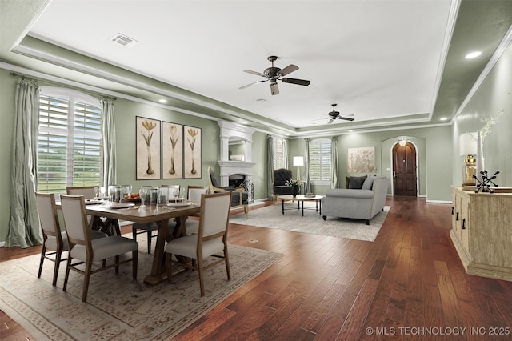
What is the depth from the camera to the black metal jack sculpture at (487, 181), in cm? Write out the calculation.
Edge pixels: (472, 176), (497, 176)
Actual size across the view ≈ 25.5 cm
Size in the image = 497 - 472 = 25 px
Focal length ≈ 260 px
Depth = focal length × actual size / size in the image = 260 × 25.5 / 25 = 265.2 cm
